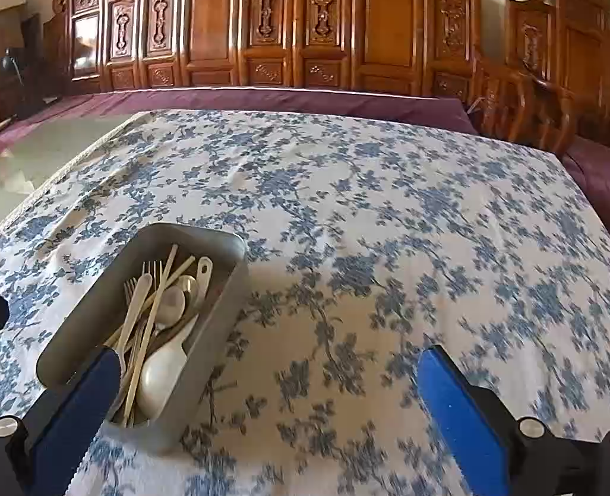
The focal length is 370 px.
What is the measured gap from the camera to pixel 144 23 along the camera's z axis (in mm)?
1296

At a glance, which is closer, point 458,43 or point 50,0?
point 458,43

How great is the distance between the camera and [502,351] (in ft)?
0.995

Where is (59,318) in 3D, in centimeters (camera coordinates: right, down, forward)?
(-26.0, 7.6, 32.1)

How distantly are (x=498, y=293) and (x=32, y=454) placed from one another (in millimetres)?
410

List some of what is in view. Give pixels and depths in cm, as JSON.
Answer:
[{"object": "metal tray", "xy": [211, 323], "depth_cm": 27.1}]

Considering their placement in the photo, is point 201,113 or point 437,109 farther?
point 437,109

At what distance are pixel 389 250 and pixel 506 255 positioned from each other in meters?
0.155

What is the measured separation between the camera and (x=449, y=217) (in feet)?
1.529

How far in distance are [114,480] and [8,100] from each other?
1944mm

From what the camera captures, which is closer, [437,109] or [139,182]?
[139,182]

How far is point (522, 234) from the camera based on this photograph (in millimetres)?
440

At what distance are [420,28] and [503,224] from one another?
1015mm

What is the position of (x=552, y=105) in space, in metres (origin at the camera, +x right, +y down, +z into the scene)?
(0.659, -0.366, 0.744)

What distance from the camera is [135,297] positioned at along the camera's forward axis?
31.3 cm

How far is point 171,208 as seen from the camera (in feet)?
1.554

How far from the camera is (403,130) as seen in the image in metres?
0.687

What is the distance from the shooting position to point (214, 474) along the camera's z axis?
22.1 centimetres
